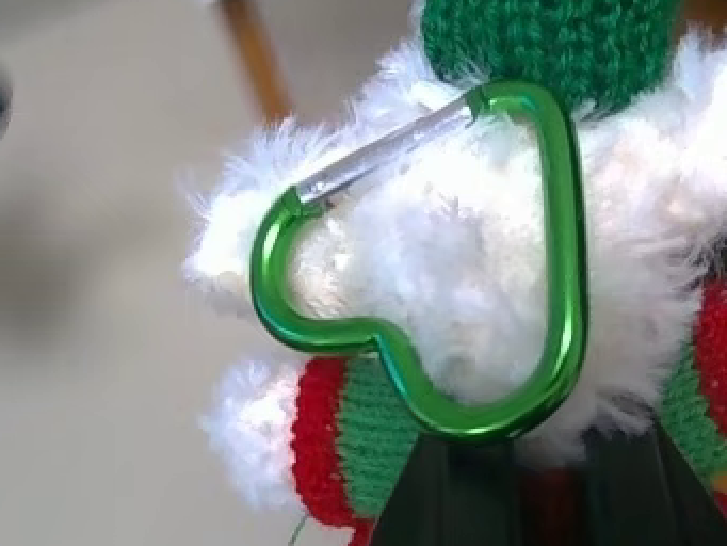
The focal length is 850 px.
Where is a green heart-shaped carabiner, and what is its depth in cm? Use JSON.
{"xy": [502, 421], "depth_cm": 8.3}
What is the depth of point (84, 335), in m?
0.417
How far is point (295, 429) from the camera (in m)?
0.105
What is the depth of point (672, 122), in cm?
9.6
